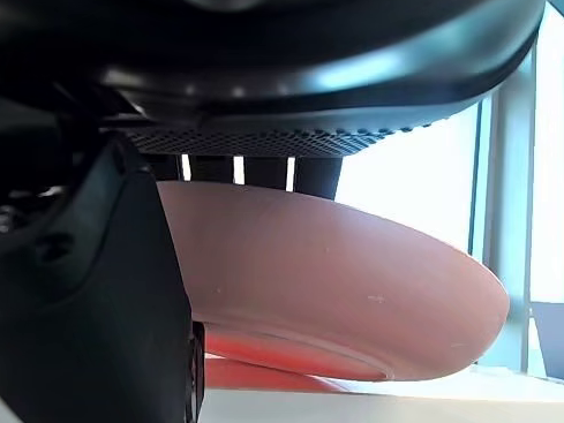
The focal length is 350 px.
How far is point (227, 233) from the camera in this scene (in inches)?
3.70

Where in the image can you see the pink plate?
(348,272)

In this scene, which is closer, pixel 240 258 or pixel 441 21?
pixel 441 21

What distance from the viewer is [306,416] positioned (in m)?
0.146

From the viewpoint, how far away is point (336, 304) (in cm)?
10.1

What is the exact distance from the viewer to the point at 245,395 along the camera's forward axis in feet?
0.416

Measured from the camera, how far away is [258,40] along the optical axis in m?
0.049

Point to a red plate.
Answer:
[280, 363]

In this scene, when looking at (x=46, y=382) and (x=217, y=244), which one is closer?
(x=46, y=382)

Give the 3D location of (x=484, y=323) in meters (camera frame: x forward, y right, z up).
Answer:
(0.119, 0.066, -0.037)

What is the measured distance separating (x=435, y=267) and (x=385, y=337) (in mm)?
26

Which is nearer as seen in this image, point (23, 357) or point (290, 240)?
point (23, 357)

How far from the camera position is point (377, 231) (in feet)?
0.339

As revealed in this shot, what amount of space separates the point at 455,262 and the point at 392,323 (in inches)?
1.11

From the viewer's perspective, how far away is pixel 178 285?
0.076m

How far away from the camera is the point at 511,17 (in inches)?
2.11

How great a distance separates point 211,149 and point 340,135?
0.028 meters

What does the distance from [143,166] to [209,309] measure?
48mm

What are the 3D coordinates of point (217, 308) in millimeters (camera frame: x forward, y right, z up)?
(93, -18, -27)
